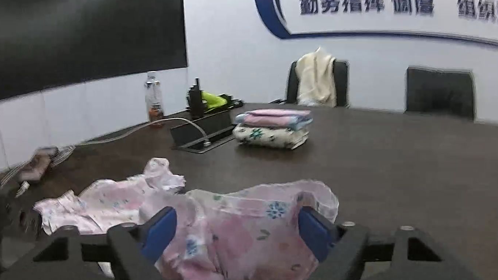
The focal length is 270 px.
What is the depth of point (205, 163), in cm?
60.4
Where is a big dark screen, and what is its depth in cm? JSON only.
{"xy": [67, 14], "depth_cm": 167.5}
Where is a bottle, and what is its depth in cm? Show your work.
Pixel: (153, 97)
Opposite edges: (151, 71), (155, 120)
Apparent size = sqrt((155 - 151)**2 + (120 - 71)**2) = 49 px
Physical size ~ 18.6 cm
Distance = focal length * physical size / apparent size = 270 * 18.6 / 49 = 102.5 cm
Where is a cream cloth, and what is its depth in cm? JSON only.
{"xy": [316, 78], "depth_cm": 188.5}
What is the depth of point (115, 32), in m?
2.09
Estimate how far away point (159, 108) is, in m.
1.00
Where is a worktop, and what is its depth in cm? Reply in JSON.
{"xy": [422, 172], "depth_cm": 45.0}
